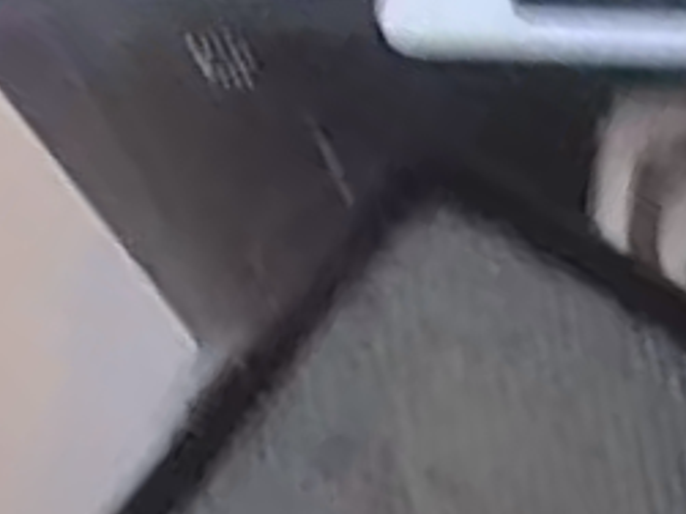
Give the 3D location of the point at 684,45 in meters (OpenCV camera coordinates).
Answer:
(0.148, -0.092, 0.665)

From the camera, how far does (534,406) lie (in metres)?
0.69

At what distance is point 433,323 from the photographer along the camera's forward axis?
701 mm

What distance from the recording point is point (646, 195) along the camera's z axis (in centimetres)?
74.5

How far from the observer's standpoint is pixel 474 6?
27.12 inches

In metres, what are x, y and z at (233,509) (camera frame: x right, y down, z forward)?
(-0.045, 0.106, 0.682)

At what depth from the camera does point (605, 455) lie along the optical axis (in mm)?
679

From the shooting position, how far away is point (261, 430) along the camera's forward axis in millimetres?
691

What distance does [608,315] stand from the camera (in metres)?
0.69

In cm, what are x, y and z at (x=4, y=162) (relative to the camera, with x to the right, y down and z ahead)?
(-37.5, -10.7, 180.3)

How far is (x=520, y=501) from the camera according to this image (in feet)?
2.22

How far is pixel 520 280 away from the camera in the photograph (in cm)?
70.2

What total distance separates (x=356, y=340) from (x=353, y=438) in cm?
4.3
